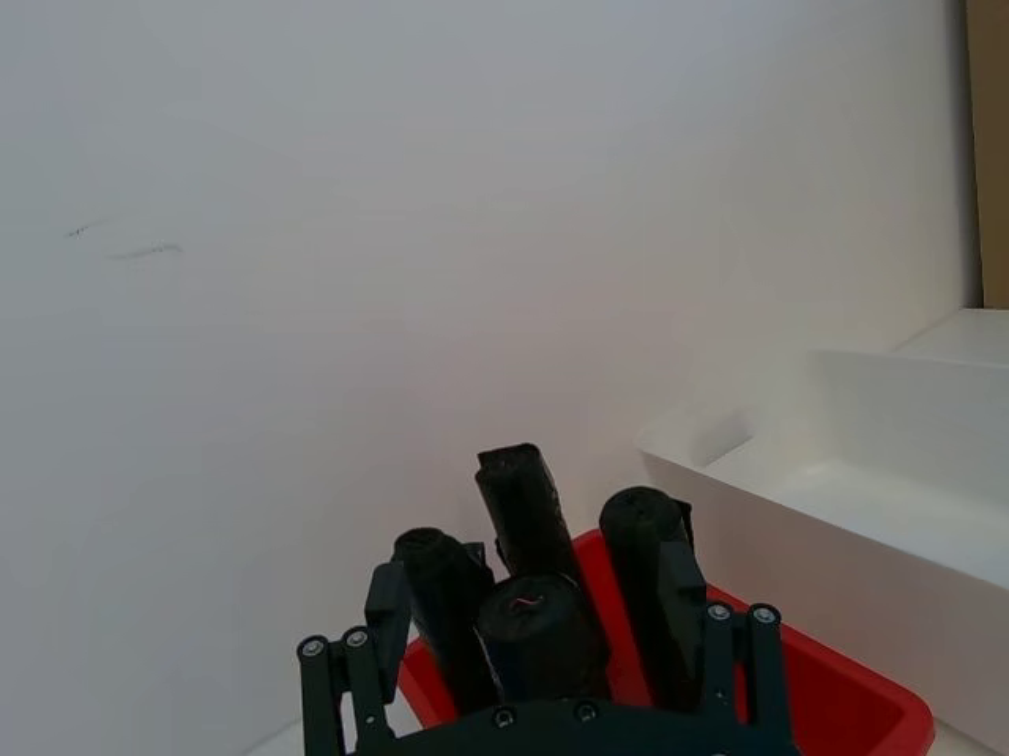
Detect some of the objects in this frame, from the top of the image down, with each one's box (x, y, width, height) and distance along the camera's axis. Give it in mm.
- white box: [639, 351, 370, 402], 499 mm
- black cylindrical object: [476, 444, 107, 145], 364 mm
- black cylindrical object: [393, 528, 104, 185], 322 mm
- red plastic bin: [399, 531, 536, 225], 296 mm
- black cylindrical object: [476, 573, 134, 129], 236 mm

